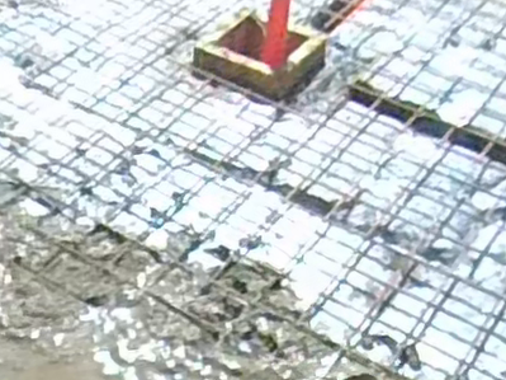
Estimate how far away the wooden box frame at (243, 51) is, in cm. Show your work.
Opposite edges: (198, 42), (315, 75)
Physical span: about 18.5 cm
Span in the image = sqrt((315 - 198)^2 + (75 - 42)^2) = 122 px
Focal length: about 830 px
Depth = focal length * physical span / span in the image = 830 * 18.5 / 122 = 125.9 cm
